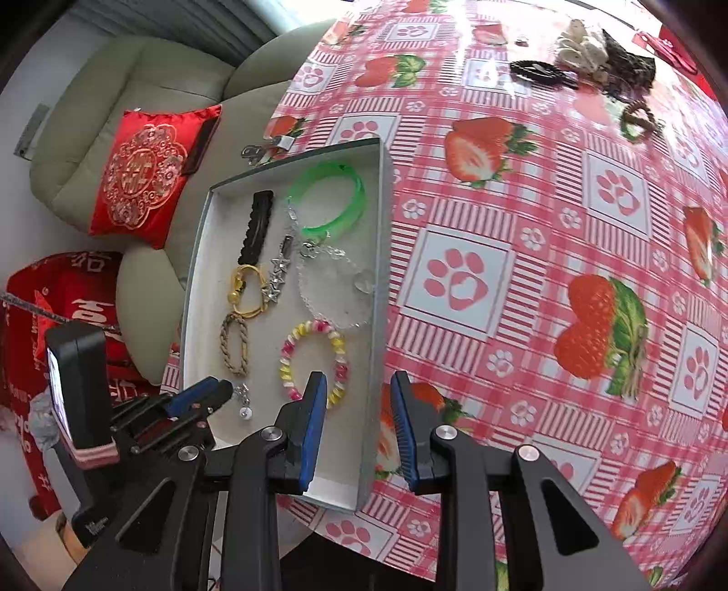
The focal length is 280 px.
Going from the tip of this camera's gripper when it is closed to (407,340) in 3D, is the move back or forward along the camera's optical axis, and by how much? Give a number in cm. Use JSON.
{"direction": "forward", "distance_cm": 7.5}

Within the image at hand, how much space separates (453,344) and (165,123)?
2.899ft

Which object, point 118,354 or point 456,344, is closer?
point 456,344

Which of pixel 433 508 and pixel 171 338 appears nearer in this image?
pixel 433 508

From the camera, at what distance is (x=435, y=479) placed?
6.6 centimetres

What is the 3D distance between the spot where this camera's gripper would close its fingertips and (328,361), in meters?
0.09

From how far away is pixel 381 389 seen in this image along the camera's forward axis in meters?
0.20

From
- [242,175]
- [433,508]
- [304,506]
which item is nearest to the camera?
[433,508]

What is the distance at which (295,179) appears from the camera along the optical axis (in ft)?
0.83

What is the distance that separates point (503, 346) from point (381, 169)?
156 mm

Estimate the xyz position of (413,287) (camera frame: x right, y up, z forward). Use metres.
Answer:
(0.043, 0.017, 0.207)

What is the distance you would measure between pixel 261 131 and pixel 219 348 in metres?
0.42

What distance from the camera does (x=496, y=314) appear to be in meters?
0.18

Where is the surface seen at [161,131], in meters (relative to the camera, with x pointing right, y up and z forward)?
(-0.538, 0.495, 0.511)

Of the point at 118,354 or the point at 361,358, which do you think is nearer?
the point at 361,358

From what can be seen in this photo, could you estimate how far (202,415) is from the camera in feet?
0.57

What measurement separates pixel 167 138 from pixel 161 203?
0.20m

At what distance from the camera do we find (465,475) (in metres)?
0.06

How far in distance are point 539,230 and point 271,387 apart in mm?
260

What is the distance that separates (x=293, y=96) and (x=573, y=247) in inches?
14.76

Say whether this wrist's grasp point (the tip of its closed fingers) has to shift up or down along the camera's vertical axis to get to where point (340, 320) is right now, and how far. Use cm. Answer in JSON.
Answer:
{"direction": "up", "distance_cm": 2.8}

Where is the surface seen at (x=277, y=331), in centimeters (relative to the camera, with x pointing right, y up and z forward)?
(-7.0, -1.8, 24.3)

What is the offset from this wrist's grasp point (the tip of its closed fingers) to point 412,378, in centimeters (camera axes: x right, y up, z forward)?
(4.0, -1.4, 7.0)

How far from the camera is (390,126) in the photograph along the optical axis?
235 mm

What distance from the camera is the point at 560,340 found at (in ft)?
0.52

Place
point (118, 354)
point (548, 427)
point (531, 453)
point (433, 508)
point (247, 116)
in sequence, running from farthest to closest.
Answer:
point (118, 354), point (247, 116), point (433, 508), point (548, 427), point (531, 453)

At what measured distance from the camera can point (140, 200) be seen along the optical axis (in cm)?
53.2
